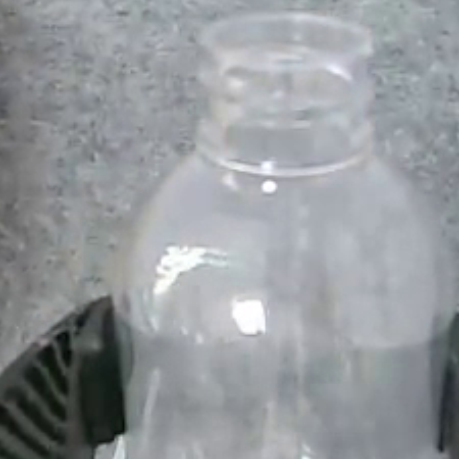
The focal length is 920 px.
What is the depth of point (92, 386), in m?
0.119
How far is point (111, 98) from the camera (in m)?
0.309
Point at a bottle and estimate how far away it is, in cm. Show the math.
Position in the image: (284, 300)
Endpoints: (123, 345), (441, 345)
Span in the image = 441 − 123 = 318 px
Actual span ≈ 4.5 cm
Depth = focal length × actual span ÷ span in the image = 920 × 4.5 ÷ 318 = 13.0 cm
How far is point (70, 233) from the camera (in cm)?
29.1
